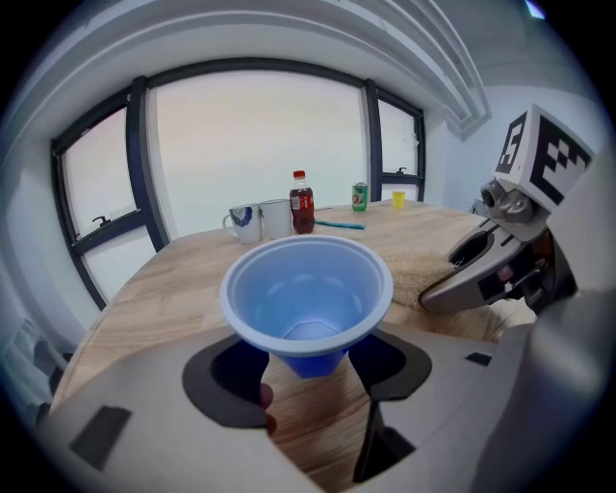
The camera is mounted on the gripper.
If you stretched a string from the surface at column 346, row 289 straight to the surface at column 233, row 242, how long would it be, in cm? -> The distance is about 37.7 centimetres.
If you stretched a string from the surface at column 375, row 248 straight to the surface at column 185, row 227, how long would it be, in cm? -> The distance is about 102.9 centimetres.
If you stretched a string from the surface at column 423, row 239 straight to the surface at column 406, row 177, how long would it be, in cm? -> The distance is about 152.9 centimetres.
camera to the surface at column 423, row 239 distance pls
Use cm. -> I'd say 28.7 centimetres.
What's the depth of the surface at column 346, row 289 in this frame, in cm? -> Estimated at 8.7 centimetres.
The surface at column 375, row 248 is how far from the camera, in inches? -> It's about 10.6 inches away.
